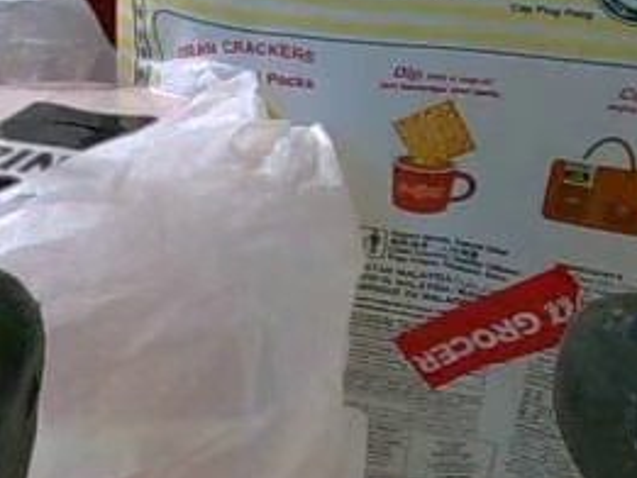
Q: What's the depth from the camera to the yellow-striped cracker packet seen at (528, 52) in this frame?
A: Approx. 184 mm.
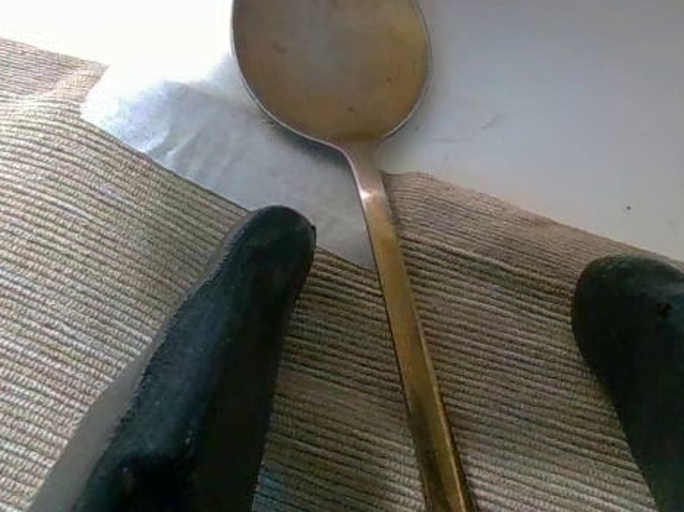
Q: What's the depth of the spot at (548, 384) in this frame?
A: Approx. 96 mm.
